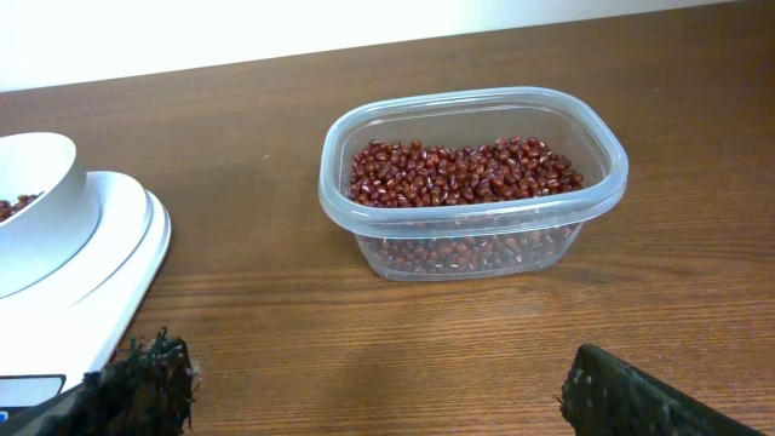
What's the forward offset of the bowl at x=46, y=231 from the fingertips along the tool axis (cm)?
Approx. 11.9 cm.
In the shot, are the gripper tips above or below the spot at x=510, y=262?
The gripper tips appear below the spot at x=510, y=262 in the shot.
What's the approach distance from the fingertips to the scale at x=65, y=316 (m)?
Something like 0.108 m.
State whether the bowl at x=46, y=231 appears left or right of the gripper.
left
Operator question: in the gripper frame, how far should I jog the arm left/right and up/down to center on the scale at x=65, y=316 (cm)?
It's 18.5 cm to the left and 7.5 cm down.
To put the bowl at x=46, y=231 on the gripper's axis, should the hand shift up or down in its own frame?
In the gripper's frame, the vertical direction toward the bowl at x=46, y=231 is down.
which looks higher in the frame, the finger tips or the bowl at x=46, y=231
In the frame, the bowl at x=46, y=231 appears higher than the finger tips.
